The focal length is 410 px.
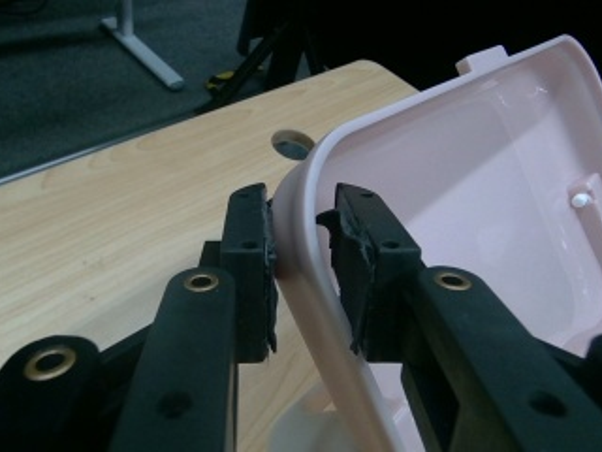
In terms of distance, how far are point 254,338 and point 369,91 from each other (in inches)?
19.83

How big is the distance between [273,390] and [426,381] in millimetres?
207

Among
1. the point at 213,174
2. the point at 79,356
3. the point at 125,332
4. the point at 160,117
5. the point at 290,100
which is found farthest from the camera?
the point at 160,117

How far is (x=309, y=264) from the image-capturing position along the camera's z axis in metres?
0.098

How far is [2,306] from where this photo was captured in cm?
24.6

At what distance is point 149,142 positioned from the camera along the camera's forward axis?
0.372m

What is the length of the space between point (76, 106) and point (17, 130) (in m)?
0.202

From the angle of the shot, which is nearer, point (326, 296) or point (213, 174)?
point (326, 296)

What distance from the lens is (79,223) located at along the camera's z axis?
29.9 centimetres

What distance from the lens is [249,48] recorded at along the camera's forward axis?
1.486 m

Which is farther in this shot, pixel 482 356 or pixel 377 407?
pixel 377 407

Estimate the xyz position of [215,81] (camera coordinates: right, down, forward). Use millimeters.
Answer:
(-328, -548, 1535)

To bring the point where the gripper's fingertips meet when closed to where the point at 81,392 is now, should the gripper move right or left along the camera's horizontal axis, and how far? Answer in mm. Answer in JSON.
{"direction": "left", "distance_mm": 31}

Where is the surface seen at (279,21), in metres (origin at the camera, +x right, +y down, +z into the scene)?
(-0.077, -0.701, 1.397)

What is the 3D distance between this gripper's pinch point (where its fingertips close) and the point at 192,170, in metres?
0.278

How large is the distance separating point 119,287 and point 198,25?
1843 mm

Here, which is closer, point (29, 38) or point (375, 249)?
point (375, 249)

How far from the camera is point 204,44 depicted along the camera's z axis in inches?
68.17

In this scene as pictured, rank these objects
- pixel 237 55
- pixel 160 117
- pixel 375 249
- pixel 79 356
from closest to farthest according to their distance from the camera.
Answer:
1. pixel 79 356
2. pixel 375 249
3. pixel 160 117
4. pixel 237 55

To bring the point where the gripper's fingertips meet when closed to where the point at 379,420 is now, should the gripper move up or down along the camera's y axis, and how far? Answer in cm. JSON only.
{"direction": "down", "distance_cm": 4.5}

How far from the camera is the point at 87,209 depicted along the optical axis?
308 millimetres

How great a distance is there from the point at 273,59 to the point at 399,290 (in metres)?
1.543

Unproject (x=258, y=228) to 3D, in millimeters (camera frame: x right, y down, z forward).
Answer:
(-10, 1, 92)

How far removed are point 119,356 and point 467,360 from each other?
2.12 inches

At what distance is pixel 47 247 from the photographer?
279mm

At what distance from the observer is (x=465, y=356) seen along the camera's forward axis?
6.0 centimetres

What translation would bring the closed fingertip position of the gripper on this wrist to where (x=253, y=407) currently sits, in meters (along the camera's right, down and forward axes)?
(-0.032, 0.112, 0.141)
